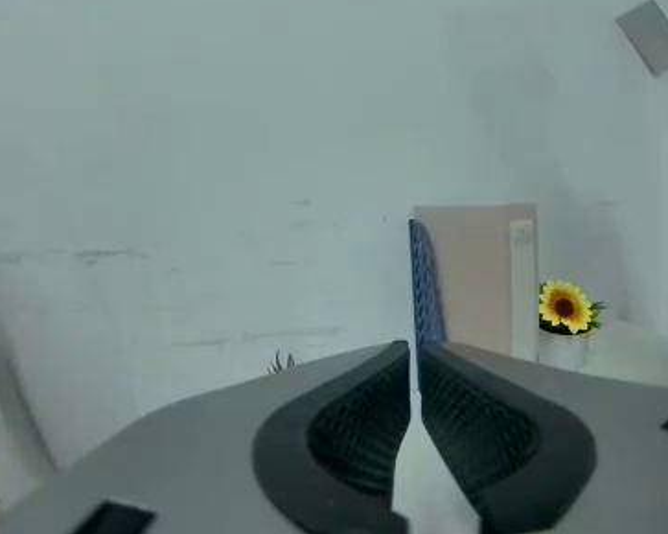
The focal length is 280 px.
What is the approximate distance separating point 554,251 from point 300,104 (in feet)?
1.801

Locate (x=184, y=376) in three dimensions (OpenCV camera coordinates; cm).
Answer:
(-25.3, 18.8, 46.5)

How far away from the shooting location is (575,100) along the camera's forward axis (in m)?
0.381

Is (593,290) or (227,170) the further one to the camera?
(593,290)

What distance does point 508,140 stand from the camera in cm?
40.0

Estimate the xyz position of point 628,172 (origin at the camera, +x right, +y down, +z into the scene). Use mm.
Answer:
(718, -204, 412)

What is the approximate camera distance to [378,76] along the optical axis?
0.380 m

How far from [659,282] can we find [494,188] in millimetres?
690

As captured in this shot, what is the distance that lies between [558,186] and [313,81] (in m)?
0.508

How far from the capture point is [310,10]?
356 millimetres

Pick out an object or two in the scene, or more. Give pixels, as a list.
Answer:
- folder [481,273]

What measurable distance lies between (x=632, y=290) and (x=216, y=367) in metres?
0.947

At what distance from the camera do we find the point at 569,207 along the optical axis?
1.398ft

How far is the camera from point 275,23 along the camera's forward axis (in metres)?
0.361

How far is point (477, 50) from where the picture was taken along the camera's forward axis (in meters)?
0.367

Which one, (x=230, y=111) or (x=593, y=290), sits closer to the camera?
(x=230, y=111)

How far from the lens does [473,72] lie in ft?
1.234
